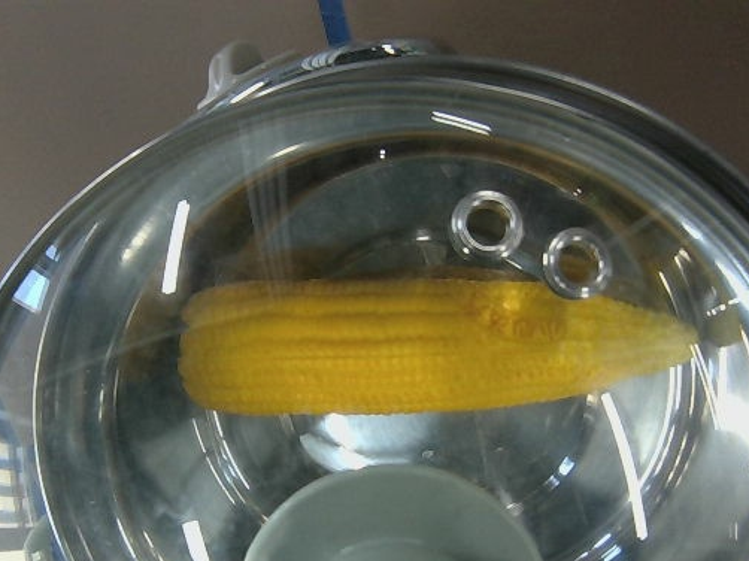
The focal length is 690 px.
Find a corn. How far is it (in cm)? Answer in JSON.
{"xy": [411, 343], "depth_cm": 22.5}
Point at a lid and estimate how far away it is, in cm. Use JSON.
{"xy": [470, 269], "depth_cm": 23.0}
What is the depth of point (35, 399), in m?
0.212
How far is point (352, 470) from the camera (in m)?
0.158
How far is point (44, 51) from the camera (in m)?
0.321
